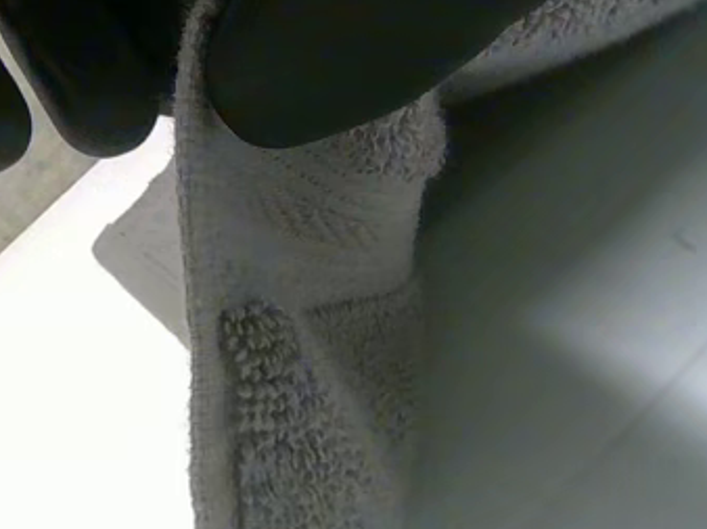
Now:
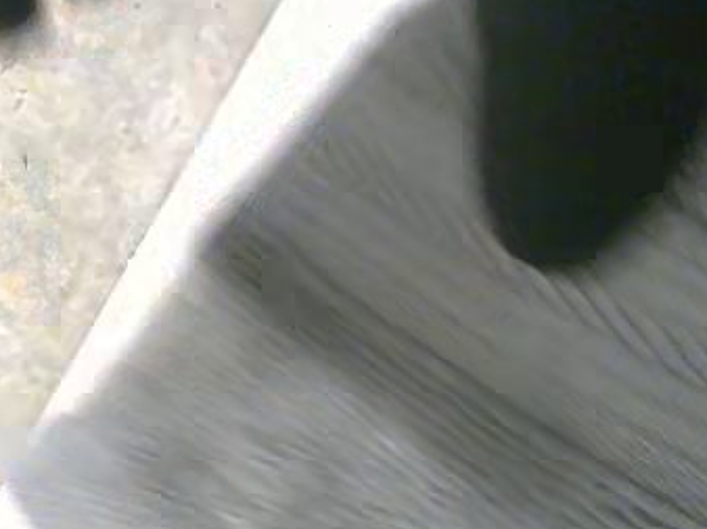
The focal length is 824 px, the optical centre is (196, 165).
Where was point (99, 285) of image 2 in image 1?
[72, 168]
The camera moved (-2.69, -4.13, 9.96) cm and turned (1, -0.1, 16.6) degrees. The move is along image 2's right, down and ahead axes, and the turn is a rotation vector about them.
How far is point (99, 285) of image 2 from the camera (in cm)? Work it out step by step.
Match in image 1: (72, 168)
Lens distortion: small
Without the rotation = (72, 168) rotated by (-1, 0.1, -16.6) degrees = (81, 217)
Shift in y = 217 - 285 = -68 px
Pixels from centre = 217 - 165 = 52 px
Depth = (focal length × move down - pixels from centre × move ahead) / shift = (824 × (-4.13) - 52 × 9.96) / (-68) = (-3403.12 - 517.92) / (-68) = -3921.04 / (-68) = 57.7 cm
